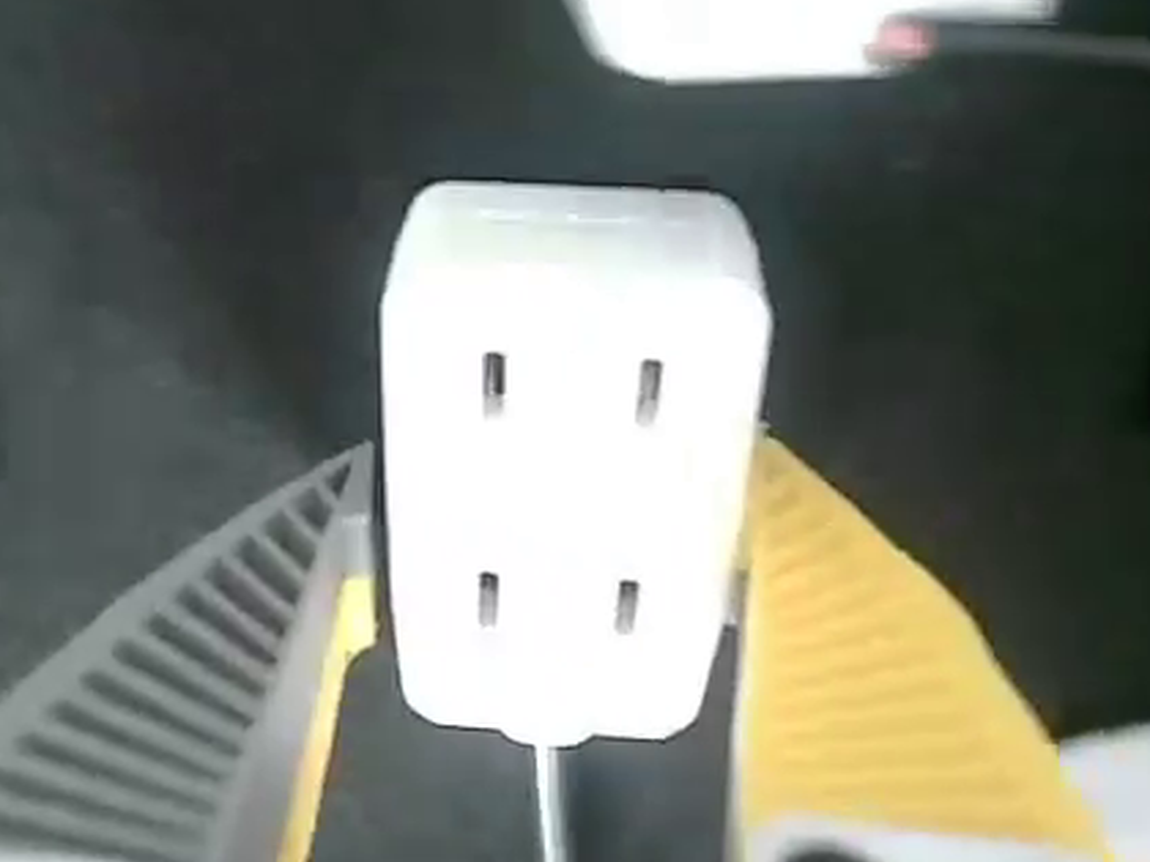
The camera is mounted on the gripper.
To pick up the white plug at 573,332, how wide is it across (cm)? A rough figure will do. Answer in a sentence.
The width of the white plug at 573,332 is 3 cm.

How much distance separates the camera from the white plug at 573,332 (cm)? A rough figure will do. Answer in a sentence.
Relative to the camera, the white plug at 573,332 sits at a depth of 10 cm.

